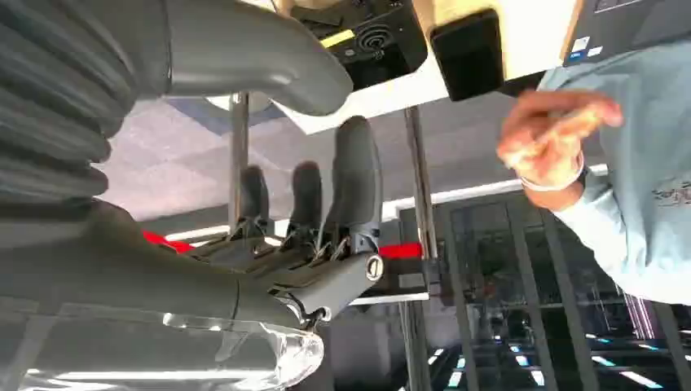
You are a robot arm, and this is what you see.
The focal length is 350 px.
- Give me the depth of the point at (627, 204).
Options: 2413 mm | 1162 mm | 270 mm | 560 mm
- 560 mm
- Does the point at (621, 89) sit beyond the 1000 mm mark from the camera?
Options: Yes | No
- No
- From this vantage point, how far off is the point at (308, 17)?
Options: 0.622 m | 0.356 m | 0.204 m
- 0.356 m
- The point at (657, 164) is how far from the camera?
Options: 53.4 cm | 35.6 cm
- 53.4 cm
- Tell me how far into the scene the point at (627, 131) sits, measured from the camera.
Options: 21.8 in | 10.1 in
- 21.8 in
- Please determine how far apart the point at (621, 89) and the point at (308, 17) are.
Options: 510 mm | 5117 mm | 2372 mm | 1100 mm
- 510 mm
